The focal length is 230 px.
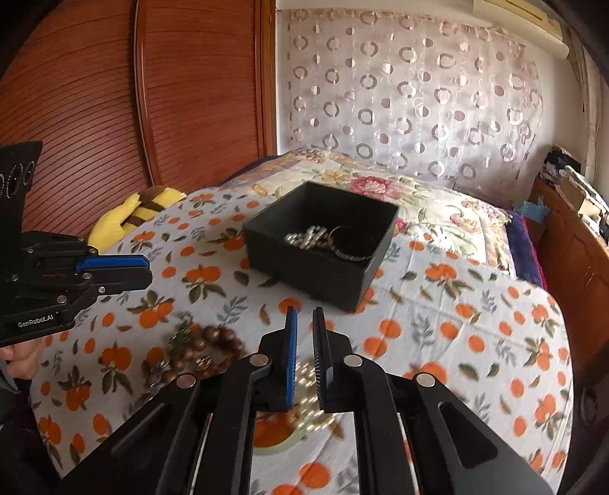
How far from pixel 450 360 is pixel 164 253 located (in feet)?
1.158

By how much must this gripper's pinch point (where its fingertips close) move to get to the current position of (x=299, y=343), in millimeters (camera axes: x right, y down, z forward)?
(-4, 36, 58)

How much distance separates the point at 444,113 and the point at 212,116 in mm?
1664

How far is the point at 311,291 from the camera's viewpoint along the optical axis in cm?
22.0

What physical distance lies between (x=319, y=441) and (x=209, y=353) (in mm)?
110

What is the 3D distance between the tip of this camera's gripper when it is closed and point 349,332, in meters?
0.081

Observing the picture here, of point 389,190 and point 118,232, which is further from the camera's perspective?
point 389,190

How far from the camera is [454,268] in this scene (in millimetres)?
248

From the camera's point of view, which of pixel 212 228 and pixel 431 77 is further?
pixel 431 77

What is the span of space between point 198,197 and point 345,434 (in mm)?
430

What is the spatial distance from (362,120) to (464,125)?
2.889 feet

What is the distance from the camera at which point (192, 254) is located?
276mm

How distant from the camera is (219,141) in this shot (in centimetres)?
97.2

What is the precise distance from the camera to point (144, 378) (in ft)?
0.489

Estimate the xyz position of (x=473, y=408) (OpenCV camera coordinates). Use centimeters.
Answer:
(14.0, 12.5, 12.3)

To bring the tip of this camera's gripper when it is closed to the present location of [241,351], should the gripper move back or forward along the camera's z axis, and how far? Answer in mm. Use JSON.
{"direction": "forward", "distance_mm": 49}

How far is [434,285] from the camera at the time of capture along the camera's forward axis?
23.0 cm

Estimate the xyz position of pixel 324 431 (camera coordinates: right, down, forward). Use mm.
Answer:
(15, 121, 129)

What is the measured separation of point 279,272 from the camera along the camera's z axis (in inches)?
9.08

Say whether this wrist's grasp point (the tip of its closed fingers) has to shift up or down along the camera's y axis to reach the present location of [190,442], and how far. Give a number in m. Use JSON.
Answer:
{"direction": "down", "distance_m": 0.017}

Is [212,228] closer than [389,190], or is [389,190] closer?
[212,228]

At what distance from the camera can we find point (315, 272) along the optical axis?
7.86 inches

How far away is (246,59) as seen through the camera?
0.855 meters

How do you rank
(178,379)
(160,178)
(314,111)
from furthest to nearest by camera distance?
(314,111) > (160,178) > (178,379)

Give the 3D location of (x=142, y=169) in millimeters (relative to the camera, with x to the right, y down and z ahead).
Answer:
(-621, -338, 702)

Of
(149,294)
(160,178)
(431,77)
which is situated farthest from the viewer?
(431,77)

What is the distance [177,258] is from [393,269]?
26.3 cm
